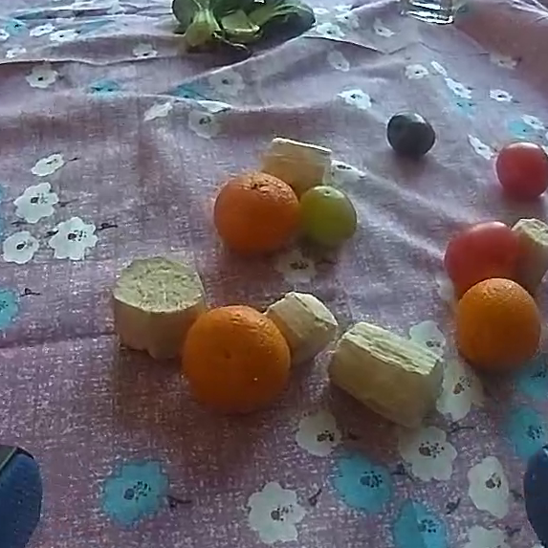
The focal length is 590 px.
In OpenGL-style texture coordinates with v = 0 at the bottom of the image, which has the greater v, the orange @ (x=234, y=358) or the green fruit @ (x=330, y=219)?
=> the green fruit
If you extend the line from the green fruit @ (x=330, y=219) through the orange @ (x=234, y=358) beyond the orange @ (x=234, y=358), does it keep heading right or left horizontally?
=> left
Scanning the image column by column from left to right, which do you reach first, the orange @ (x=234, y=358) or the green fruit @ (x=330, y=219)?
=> the orange
